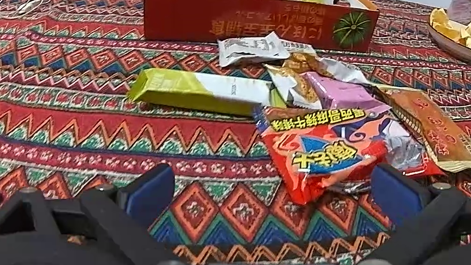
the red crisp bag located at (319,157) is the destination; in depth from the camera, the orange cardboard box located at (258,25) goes closer
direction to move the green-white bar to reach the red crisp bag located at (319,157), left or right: right
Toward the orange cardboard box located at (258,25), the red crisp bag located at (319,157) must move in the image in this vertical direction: up.
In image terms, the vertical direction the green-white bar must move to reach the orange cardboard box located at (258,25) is up.
